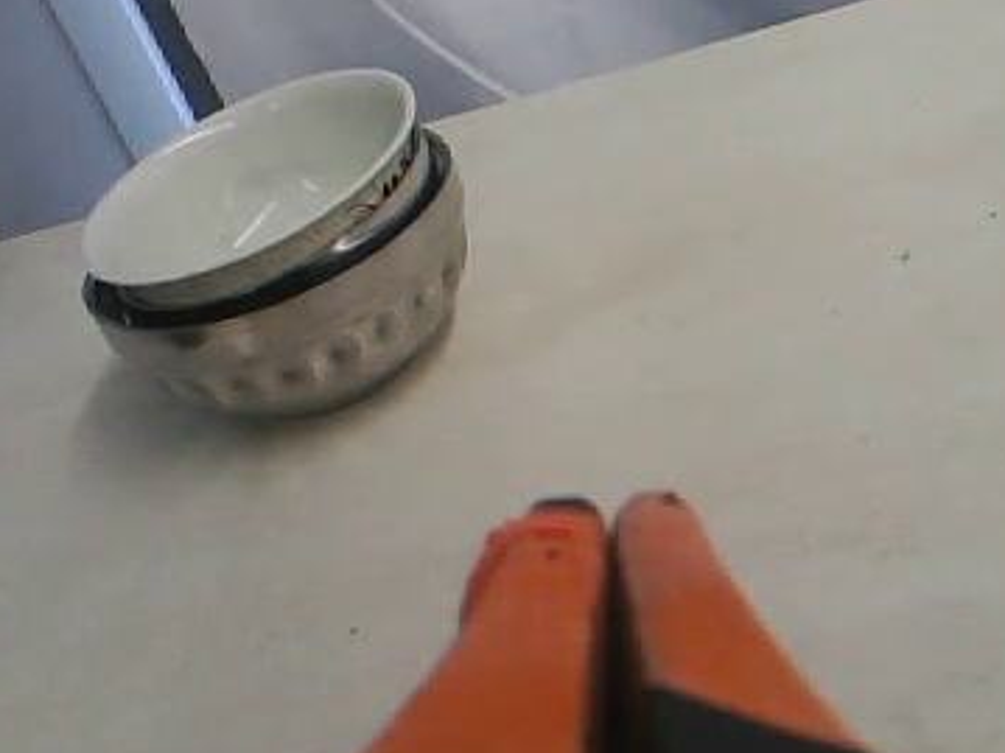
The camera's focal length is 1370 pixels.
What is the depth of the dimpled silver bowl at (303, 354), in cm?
47.3
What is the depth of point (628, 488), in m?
0.43
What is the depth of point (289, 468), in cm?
48.7
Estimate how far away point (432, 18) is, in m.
0.76
